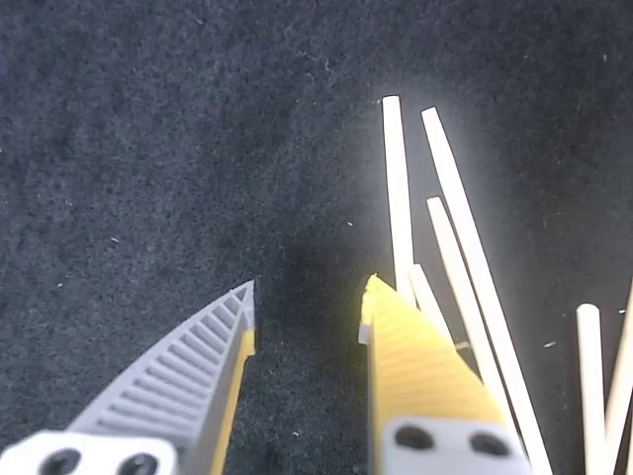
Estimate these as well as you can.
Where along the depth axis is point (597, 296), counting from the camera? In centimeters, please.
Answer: roughly 14.0 cm
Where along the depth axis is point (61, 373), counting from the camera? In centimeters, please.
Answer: roughly 13.9 cm
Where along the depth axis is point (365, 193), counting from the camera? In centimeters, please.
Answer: roughly 13.3 cm
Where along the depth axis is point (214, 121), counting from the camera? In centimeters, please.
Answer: roughly 13.0 cm
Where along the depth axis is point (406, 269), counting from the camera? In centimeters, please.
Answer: roughly 13.6 cm
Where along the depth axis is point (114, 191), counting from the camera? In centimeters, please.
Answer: roughly 13.2 cm
